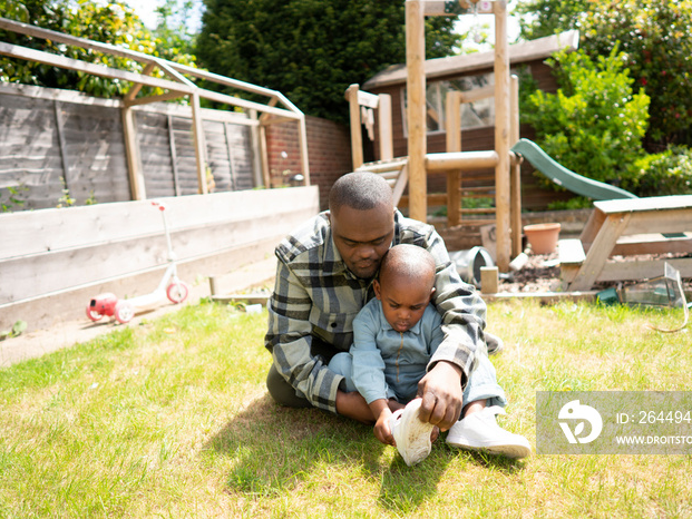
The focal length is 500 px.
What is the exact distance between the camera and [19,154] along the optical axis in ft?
23.1

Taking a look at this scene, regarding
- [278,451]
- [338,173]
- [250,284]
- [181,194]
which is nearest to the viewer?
[278,451]

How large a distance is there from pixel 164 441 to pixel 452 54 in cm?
1694

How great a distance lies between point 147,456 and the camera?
2.11m

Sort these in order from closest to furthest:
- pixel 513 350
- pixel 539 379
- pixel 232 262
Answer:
pixel 539 379 → pixel 513 350 → pixel 232 262

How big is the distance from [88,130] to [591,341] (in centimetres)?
776

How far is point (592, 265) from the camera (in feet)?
13.4

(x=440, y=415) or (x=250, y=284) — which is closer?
(x=440, y=415)

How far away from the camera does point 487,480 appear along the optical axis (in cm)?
175

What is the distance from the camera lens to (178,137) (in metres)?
9.61

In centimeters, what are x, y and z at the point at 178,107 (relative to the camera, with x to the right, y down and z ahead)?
(-307, -280, 938)

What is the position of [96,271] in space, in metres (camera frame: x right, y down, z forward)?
(-2.47, 0.12, 5.08)

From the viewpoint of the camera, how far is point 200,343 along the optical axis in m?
3.69

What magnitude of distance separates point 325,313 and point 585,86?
916 centimetres

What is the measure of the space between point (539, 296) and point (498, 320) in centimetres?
60

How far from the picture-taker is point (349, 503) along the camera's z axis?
5.56 ft

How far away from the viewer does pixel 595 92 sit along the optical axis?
9349 mm

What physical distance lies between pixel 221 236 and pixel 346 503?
581 centimetres

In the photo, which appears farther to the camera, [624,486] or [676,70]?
[676,70]

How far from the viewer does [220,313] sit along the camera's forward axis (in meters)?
4.55

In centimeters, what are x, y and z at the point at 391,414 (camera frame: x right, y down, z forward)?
(18, 60, 193)

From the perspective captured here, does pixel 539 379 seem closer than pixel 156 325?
Yes

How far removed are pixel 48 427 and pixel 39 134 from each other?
20.4ft
